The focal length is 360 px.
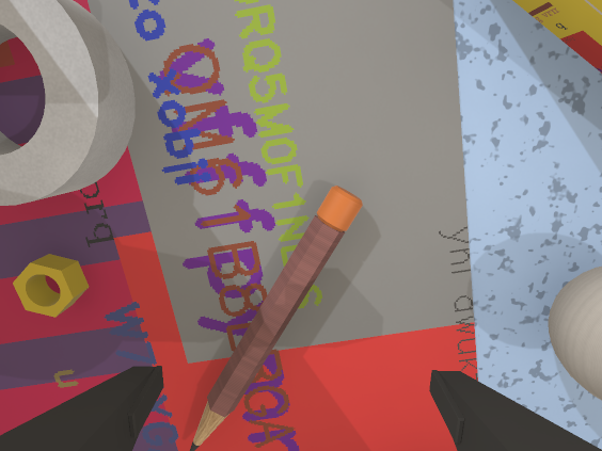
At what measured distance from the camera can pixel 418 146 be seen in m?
0.10

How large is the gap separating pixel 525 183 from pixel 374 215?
4.6 centimetres

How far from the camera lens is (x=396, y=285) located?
11.5 cm

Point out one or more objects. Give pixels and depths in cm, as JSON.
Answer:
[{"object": "nut", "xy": [40, 289], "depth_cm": 11.3}, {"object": "ball", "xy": [601, 333], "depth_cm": 8.9}, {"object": "pencil", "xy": [279, 307], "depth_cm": 10.7}]

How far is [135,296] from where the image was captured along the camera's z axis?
0.12 meters

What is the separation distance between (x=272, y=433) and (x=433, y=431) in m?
0.06

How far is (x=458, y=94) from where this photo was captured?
0.330 feet

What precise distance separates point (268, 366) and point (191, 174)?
7.0 centimetres

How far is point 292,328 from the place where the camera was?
4.71 inches

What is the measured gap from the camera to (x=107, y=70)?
0.287ft

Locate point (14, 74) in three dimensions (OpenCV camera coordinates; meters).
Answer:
(-0.082, -0.043, 0.100)

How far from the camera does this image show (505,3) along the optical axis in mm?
95

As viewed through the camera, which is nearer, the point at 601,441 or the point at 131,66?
the point at 131,66

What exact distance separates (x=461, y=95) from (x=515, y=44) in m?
0.02

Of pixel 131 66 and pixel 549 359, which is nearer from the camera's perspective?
pixel 131 66

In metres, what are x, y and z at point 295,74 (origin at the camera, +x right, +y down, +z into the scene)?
(-0.002, -0.043, 0.099)

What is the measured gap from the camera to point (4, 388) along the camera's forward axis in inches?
4.98
